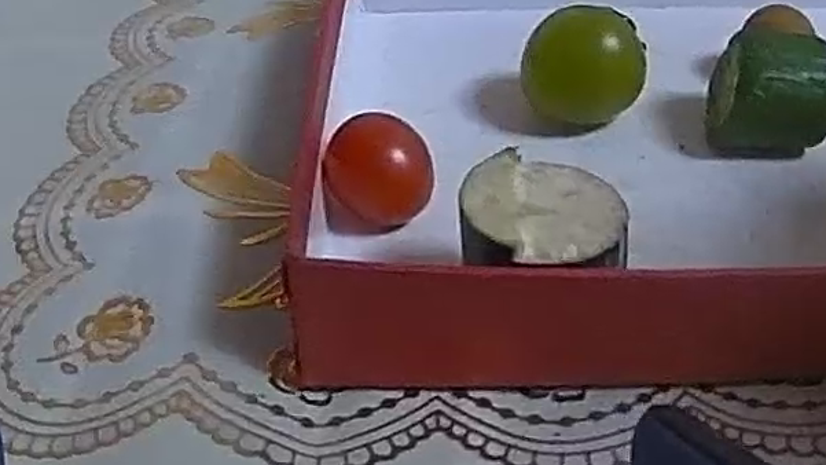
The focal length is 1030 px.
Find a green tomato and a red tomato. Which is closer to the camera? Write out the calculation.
Green tomato: at (587, 50), depth: about 26.8 cm
Red tomato: at (381, 174), depth: about 24.1 cm
Comparison: 24.1 < 26.8
Answer: red tomato
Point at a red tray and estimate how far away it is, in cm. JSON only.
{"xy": [433, 6], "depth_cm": 35.0}
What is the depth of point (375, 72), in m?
0.319
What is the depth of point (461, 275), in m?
0.186
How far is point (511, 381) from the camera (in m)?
0.202
